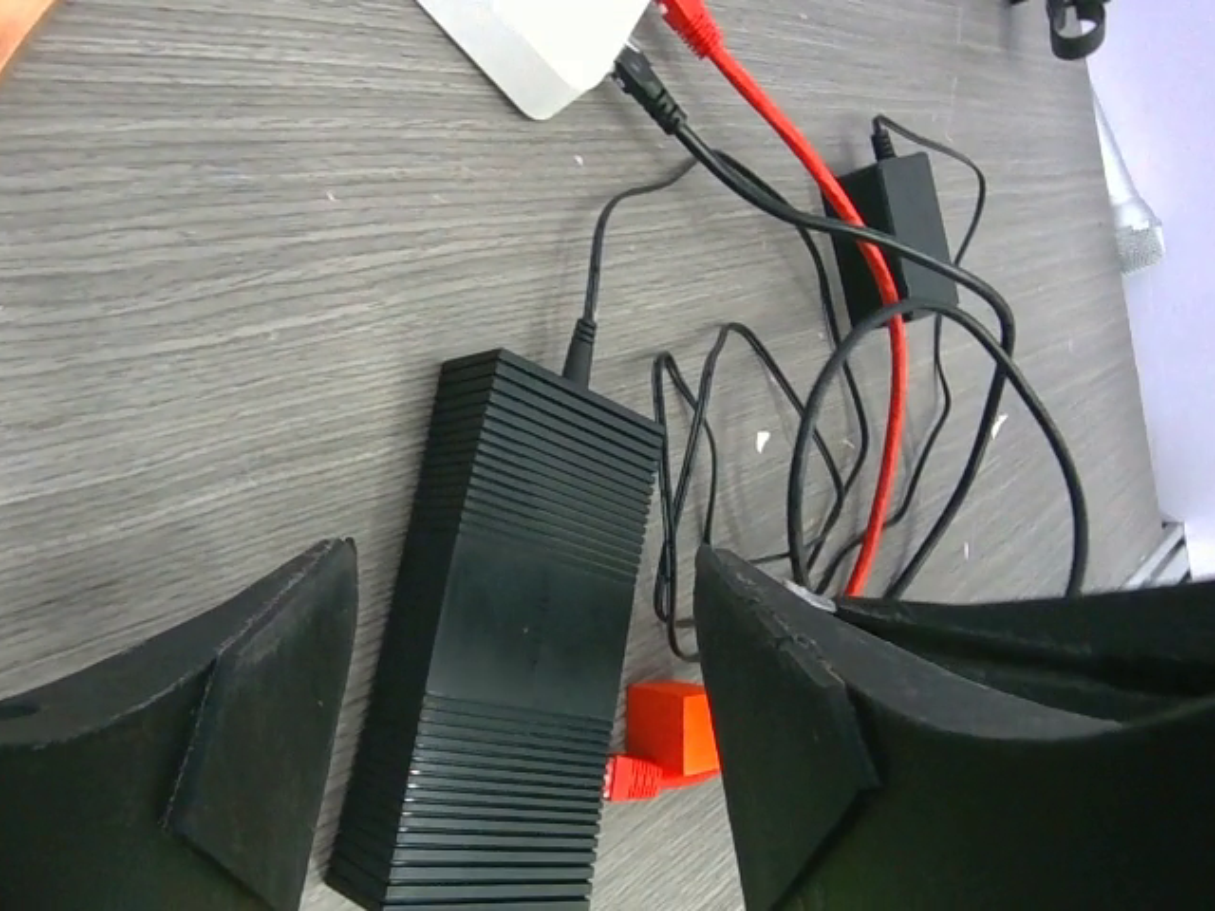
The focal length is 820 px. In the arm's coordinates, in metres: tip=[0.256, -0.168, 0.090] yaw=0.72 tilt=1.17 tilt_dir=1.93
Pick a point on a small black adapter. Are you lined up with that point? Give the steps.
Small black adapter: at (891, 190)
Where the gripper would land if it went straight down: (334, 570)
Gap right in the image ~ 0.232 m
Gap up in the image ~ 0.166 m
Image right, in the arm's axes = (cos(yaw), sin(yaw)) = (cos(0.72), sin(0.72)) = (0.752, 0.659)
Image up, in the arm's axes = (-sin(yaw), cos(yaw)) = (-0.659, 0.752)
Move = gap right * image right + gap up * image up = 0.232 * (0.752, 0.659) + 0.166 * (-0.659, 0.752) = (0.065, 0.278) m
Target = tip + move = (0.256, -0.168) + (0.065, 0.278) = (0.321, 0.110) m
Distance to move = sqrt(0.065**2 + 0.278**2) = 0.285 m
Lined up (within 0.02 m)? 0.285 >= 0.02, so no
